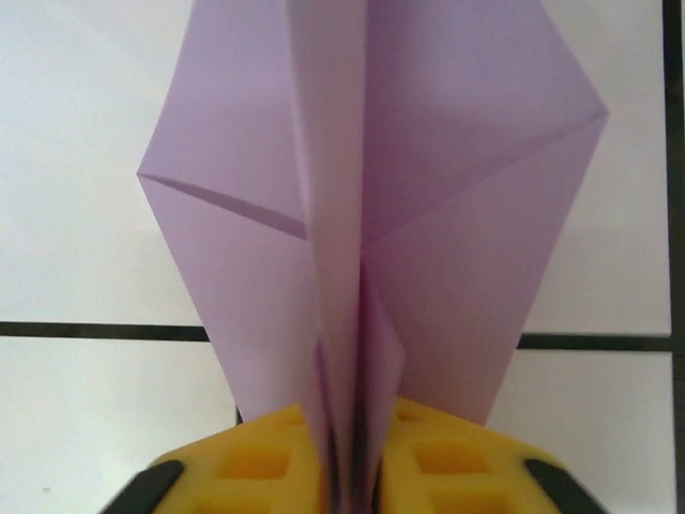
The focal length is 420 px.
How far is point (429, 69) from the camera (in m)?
0.096
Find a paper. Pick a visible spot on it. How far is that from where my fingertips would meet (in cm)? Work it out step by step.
Where the fingertips would meet: at (351, 417), depth ≈ 9.3 cm
Paper: at (362, 168), depth ≈ 9.9 cm
Forward = object depth − fingertip depth = 9.9 − 9.3 = 0.6 cm
Right of the fingertips ≈ 0.3 cm
Down from the fingertips ≈ -5.6 cm
Distance = √(forward² + right² + down²) = √(0.6² + 0.3² + (-5.6)²) = 5.6 cm
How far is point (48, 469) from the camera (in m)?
0.112
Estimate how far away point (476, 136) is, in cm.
9.5
